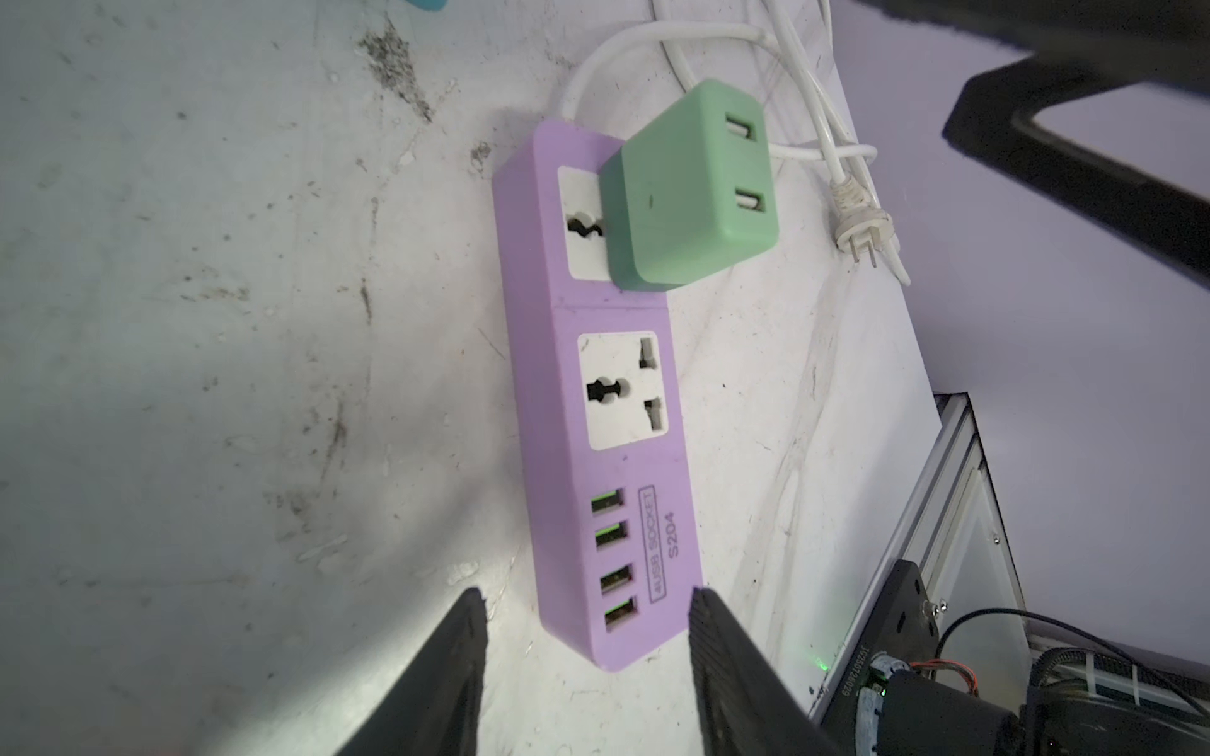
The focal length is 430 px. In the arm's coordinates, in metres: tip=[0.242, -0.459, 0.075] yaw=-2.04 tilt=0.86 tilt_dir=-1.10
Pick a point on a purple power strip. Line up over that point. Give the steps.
Purple power strip: pixel (556, 308)
Going straight down, the gripper lands at: (495, 567)
Gap right in the picture ≈ 0.003 m
Gap up in the picture ≈ 0.074 m
Picture right, in the arm's axes = (cos(yaw), sin(yaw)) = (cos(-2.04), sin(-2.04)) = (-0.452, -0.892)
Picture up, in the arm's axes = (-sin(yaw), cos(yaw)) = (0.892, -0.452)
Move = gap right · picture right + gap up · picture up = 0.003 · (-0.452, -0.892) + 0.074 · (0.892, -0.452) = (0.065, -0.036) m
New position = tip + move = (0.242, -0.459) + (0.065, -0.036) = (0.307, -0.495) m
Length of the move = √(0.065² + (-0.036)²) = 0.074 m
Lined up before the move (within 0.02 m)? 0.074 ≥ 0.02, so no
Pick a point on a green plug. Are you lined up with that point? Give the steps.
Green plug: pixel (687, 179)
Going straight down, the gripper lands at: (495, 567)
Gap right in the picture ≈ 0.019 m
Gap up in the picture ≈ 0.099 m
Picture right, in the arm's axes = (cos(yaw), sin(yaw)) = (cos(-2.04), sin(-2.04)) = (-0.452, -0.892)
Picture up, in the arm's axes = (-sin(yaw), cos(yaw)) = (0.892, -0.452)
Move = gap right · picture right + gap up · picture up = 0.019 · (-0.452, -0.892) + 0.099 · (0.892, -0.452) = (0.080, -0.062) m
New position = tip + move = (0.242, -0.459) + (0.080, -0.062) = (0.322, -0.521) m
Length of the move = √(0.080² + (-0.062)²) = 0.101 m
Lined up (within 0.02 m)? 0.101 ≥ 0.02, so no
